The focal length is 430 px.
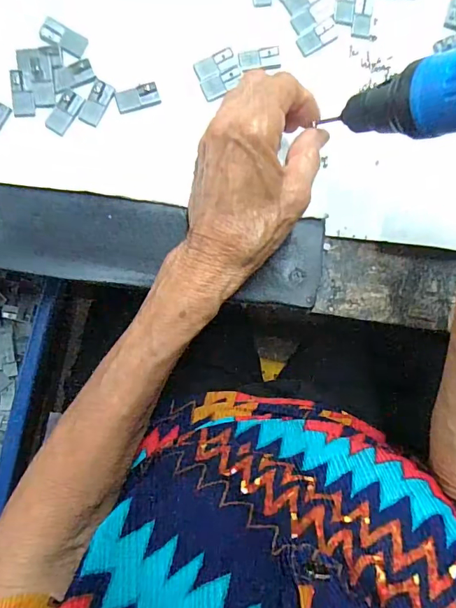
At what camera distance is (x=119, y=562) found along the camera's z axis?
0.685ft

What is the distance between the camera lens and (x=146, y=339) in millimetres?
231

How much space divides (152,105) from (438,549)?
29.3 centimetres

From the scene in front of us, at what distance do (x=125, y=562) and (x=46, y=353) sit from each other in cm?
21.0

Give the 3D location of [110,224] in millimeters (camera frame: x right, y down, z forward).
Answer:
(-71, -48, 260)

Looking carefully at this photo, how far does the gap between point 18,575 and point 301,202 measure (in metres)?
0.240

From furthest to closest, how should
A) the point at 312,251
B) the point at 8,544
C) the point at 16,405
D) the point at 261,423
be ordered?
the point at 16,405, the point at 261,423, the point at 312,251, the point at 8,544

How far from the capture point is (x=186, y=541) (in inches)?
8.41

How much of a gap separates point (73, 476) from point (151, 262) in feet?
0.418

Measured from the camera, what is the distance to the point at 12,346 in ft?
1.359

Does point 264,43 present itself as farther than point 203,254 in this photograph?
Yes

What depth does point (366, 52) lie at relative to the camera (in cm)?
29.6

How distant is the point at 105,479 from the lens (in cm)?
23.9

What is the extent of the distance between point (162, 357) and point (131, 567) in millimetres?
102

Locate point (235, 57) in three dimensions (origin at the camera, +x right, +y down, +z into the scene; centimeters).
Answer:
(0.5, -16.0, 28.1)

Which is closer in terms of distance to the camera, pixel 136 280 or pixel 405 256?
pixel 136 280

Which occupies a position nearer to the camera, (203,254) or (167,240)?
(203,254)

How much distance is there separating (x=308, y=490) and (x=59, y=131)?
0.854 ft

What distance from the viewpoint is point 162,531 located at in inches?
8.71

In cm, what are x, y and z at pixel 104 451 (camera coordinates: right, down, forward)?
(-6.7, 8.0, 23.5)

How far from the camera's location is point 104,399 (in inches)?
9.24

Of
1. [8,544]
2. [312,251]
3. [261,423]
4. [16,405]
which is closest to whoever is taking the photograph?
[8,544]

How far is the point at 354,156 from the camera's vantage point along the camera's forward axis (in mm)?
290
